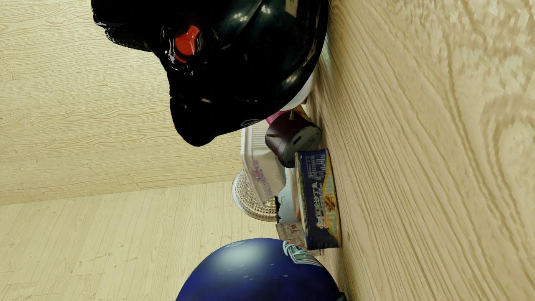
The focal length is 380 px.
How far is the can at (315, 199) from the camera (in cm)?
56.4
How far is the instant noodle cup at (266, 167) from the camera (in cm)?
74.3
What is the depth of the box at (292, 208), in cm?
79.4
